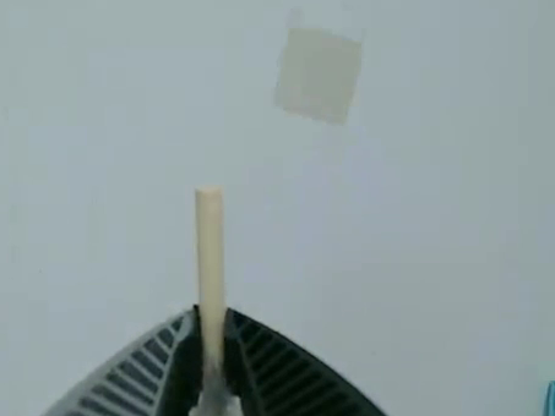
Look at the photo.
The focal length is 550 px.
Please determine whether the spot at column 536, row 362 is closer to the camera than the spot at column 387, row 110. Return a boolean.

False

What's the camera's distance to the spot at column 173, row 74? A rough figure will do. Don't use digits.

Three hundred thirty-one millimetres.

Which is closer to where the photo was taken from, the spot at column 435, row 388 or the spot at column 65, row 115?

The spot at column 65, row 115.

